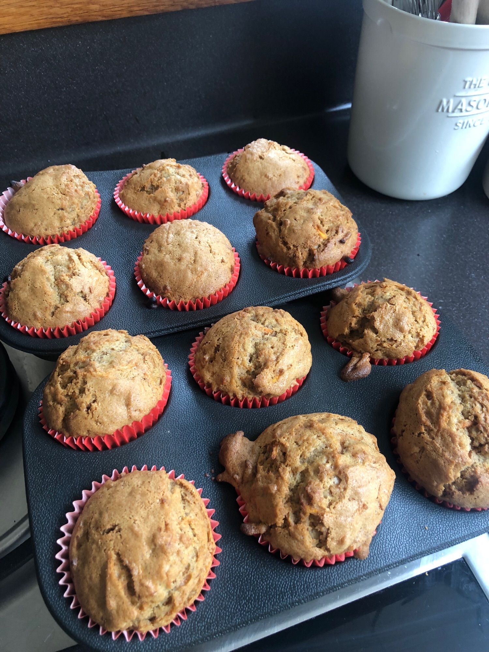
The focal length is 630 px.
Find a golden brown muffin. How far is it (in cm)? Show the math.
Pixel: (310, 485)
Edges: (219, 455), (384, 508)
Size in pixels = √((384 - 219)² + (508 - 455)²) = 173 px
Actual size ≈ 7.8 cm
Distance = focal length · actual size / size in pixels = 630 · 7.8 / 173 = 28.4 cm
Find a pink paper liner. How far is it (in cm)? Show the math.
Pixel: (66, 556)
Edges: (64, 524), (201, 601)
Size in pixels = √((201 - 64)² + (601 - 524)²) = 157 px
Actual size ≈ 6.9 cm
Distance = focal length · actual size / size in pixels = 630 · 6.9 / 157 = 27.7 cm
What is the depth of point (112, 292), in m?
0.370
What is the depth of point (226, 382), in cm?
32.5
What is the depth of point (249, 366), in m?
0.328
